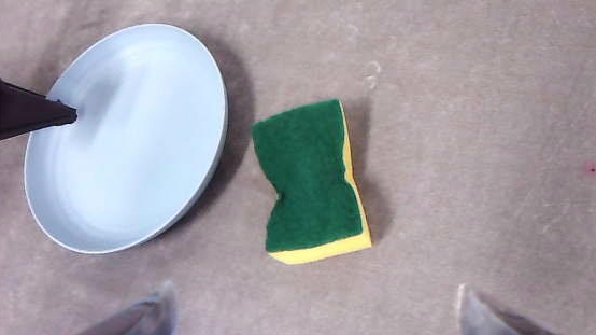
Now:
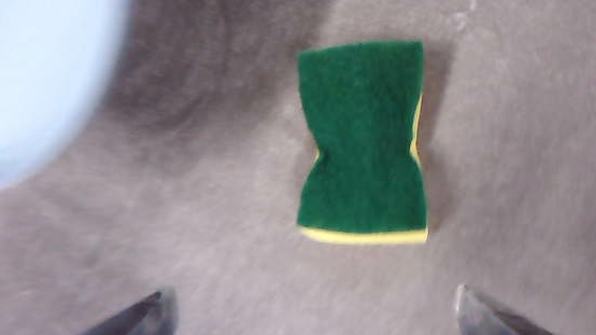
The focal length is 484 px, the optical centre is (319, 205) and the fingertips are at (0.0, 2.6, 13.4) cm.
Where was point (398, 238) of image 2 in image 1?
[345, 245]
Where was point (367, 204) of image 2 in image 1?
[315, 221]
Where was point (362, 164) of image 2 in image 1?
[307, 193]
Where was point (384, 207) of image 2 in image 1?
[327, 221]
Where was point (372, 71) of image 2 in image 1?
[305, 125]
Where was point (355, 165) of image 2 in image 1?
[303, 196]
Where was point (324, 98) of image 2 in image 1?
[273, 153]
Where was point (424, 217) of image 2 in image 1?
[360, 223]
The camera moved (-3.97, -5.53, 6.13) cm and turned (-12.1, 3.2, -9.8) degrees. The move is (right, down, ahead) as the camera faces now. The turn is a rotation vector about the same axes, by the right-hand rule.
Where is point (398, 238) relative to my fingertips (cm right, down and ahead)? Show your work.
In image 1: (345, 245)
Lens distortion: small
With the camera's turn undone = (345, 245) rotated by (12.1, -3.2, 9.8) degrees = (320, 144)
Parallax in y = 144 - 238 = -94 px
Pixels from centre = 144 - 205 = -61 px
Depth = (focal length * move down - pixels from centre * move ahead) / parallax = (484 * (-5.53) - (-61) * 6.13) / (-94) = (-2676.52 - (-373.93)) / (-94) = -2302.59 / (-94) = 24.5 cm
Right of the camera = (x - centre x) * depth / focal length = (398 - 319) * 24.5 / 484 = 4.0 cm
Down from the camera = (y - centre y) * depth / focal length = (238 - 205) * 24.5 / 484 = 1.7 cm
From the fingertips = (right, down, depth) - fingertips = (4.0, 1.7, 24.5) - (0.0, 2.6, 13.4) = (4.0, -0.9, 11.1) cm
Between the fingers? no
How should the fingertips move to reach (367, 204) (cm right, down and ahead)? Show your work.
In image 1: (315, 221)
Lens distortion: small
With the camera's turn undone = (315, 221) rotated by (12.1, -3.2, 9.8) degrees = (294, 115)
Parallax in y = 115 - 204 = -89 px
Pixels from centre = 115 - 205 = -90 px
Depth = (focal length * move down - pixels from centre * move ahead) / parallax = (484 * (-5.53) - (-90) * 6.13) / (-89) = (-2676.52 - (-551.7)) / (-89) = -2124.82 / (-89) = 23.9 cm
Right of the camera = (x - centre x) * depth / focal length = (367 - 319) * 23.9 / 484 = 2.4 cm
Down from the camera = (y - centre y) * depth / focal length = (204 - 205) * 23.9 / 484 = 0.0 cm
From the fingertips = (right, down, depth) - fingertips = (2.4, 0.0, 23.9) - (0.0, 2.6, 13.4) = (2.4, -2.6, 10.5) cm
Between the fingers? no
